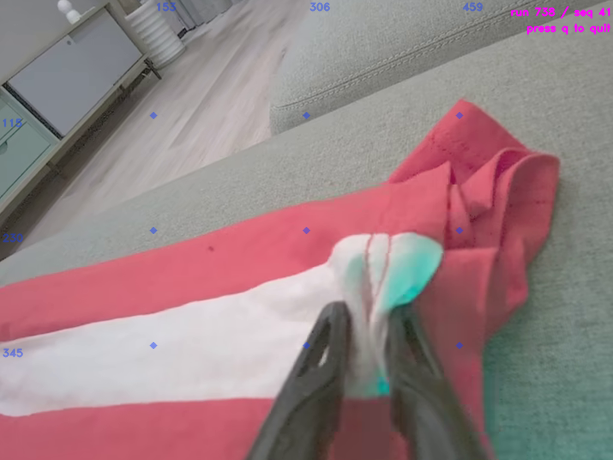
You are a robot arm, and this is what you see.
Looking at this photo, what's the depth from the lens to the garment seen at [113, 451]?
12.3 cm or so.

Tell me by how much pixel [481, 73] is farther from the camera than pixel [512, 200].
Around 10.6 cm, I think.

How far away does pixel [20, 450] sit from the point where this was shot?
Approximately 14.0 cm.

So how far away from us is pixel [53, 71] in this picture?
Depth: 234.4 cm.

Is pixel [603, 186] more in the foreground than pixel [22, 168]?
yep

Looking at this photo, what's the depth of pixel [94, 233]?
The camera is 38.7 cm from pixel [94, 233].

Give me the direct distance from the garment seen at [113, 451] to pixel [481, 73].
Around 24.2 cm, point to point.

